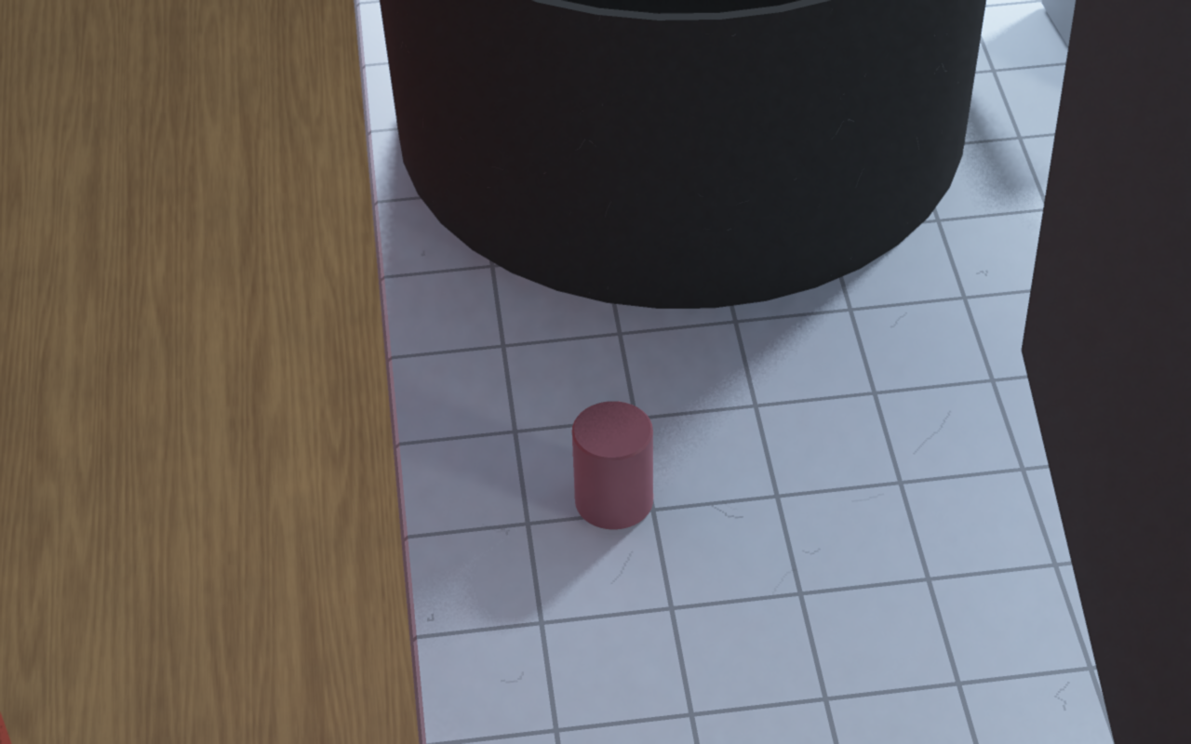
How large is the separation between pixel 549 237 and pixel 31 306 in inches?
44.36

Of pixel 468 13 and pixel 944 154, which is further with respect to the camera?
pixel 944 154

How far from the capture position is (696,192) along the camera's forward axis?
0.692 metres

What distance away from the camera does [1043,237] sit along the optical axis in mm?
571

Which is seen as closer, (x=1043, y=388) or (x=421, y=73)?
(x=1043, y=388)

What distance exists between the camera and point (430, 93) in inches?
28.15

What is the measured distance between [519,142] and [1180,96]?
289mm

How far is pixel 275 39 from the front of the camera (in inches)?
78.32

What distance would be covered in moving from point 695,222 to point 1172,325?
264 mm

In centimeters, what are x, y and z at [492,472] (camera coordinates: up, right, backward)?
(-3.0, -3.0, -68.3)

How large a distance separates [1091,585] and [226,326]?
1.276 metres

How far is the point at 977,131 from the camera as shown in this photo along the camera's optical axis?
78.5 centimetres

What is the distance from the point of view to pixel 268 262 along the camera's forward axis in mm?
1795

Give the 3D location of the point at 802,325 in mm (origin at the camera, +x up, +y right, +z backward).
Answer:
(15, 64, -722)

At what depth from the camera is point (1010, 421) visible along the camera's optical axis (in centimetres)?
69.2

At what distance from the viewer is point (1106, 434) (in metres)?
0.513
